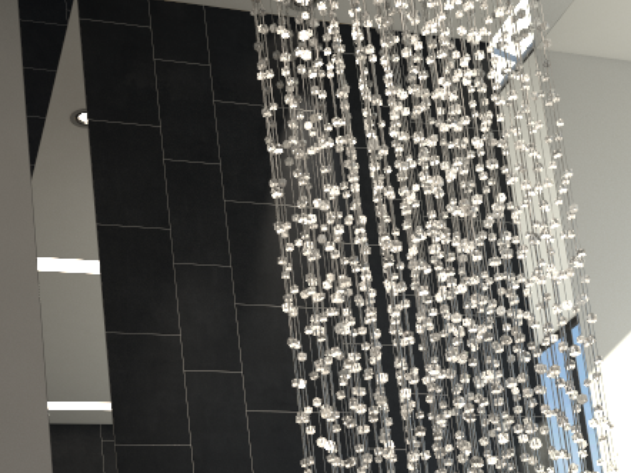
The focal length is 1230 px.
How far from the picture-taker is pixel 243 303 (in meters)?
6.28

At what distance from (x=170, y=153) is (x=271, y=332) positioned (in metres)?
1.03

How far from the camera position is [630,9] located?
24.7ft

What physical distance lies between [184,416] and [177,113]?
1617mm

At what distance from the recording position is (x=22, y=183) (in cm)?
618

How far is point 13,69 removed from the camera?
645 cm

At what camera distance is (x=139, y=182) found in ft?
21.0

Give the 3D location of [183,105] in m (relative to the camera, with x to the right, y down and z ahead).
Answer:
(-0.67, -0.63, 6.70)

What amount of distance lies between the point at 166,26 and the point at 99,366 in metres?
1.93

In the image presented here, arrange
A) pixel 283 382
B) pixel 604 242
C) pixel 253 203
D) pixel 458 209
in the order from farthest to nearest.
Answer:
pixel 604 242 → pixel 253 203 → pixel 283 382 → pixel 458 209

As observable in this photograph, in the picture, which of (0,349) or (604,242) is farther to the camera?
(604,242)

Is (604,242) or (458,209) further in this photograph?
(604,242)

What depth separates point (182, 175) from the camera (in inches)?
256

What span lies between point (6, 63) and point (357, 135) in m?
1.83

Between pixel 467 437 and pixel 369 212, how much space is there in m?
1.30

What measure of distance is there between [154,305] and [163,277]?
154 millimetres

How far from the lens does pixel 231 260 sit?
6372 mm

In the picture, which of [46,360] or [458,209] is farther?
[46,360]

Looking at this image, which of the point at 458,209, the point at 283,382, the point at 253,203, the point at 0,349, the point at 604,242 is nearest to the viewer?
the point at 458,209

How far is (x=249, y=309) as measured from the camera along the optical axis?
6279 millimetres

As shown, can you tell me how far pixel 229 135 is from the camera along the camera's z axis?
671cm

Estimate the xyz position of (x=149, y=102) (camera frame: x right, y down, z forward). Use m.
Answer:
(-0.84, -0.64, 6.64)

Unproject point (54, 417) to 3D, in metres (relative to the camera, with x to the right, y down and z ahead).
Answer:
(-1.20, 0.80, 5.66)
